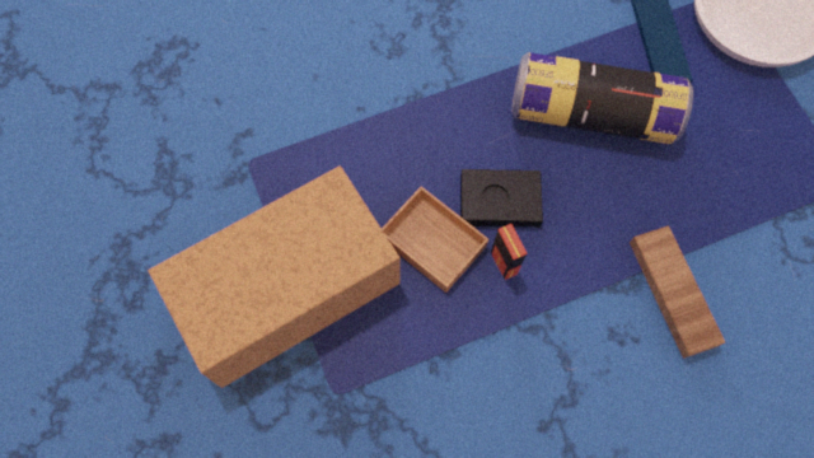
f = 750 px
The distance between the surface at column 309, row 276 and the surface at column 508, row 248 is 14.1 cm.
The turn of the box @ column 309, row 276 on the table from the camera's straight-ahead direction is 57°.
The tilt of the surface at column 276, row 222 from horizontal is 0°.
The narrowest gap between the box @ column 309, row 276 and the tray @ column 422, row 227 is 0.6 cm.
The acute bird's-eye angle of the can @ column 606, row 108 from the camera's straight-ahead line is 81°.
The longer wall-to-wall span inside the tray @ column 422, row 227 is 6.4 cm.
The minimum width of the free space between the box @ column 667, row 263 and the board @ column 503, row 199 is 7.0 cm.
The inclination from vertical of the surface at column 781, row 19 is 90°.
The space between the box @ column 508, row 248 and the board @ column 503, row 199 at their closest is 1.7 cm.
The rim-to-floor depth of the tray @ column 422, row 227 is 1.4 cm.
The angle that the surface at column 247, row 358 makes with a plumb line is 0°.
